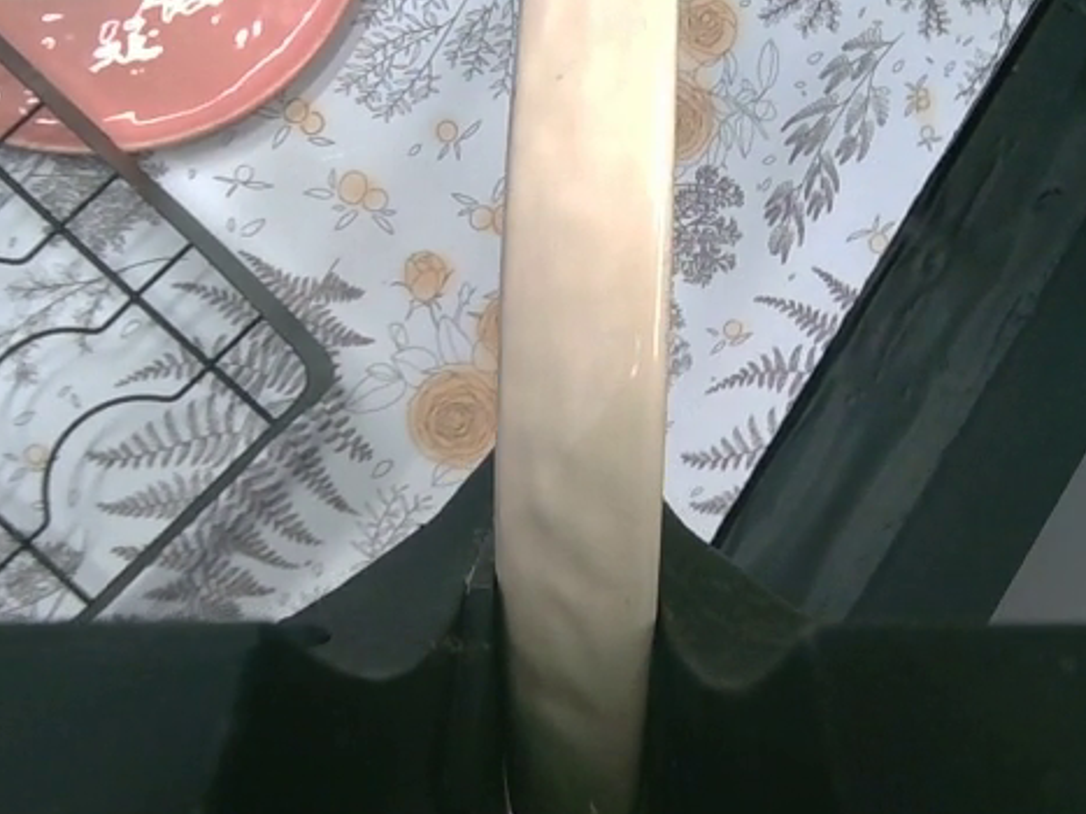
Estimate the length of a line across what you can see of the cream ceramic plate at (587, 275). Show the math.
Physical span ≈ 1.5 cm
Edge pixels: (503, 340), (663, 346)
Span in pixels = √((663 - 503)² + (346 - 340)²) = 160 px
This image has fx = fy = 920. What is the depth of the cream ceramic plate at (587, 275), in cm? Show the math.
Depth = focal length × physical span / span in pixels = 920 × 1.5 / 160 = 8.6 cm
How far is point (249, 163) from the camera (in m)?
0.351
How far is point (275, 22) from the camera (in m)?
0.344
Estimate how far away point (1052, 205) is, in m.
0.394
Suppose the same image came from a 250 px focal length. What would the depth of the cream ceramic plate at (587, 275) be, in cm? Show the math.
Depth = focal length × physical span / span in pixels = 250 × 1.5 / 160 = 2.3 cm
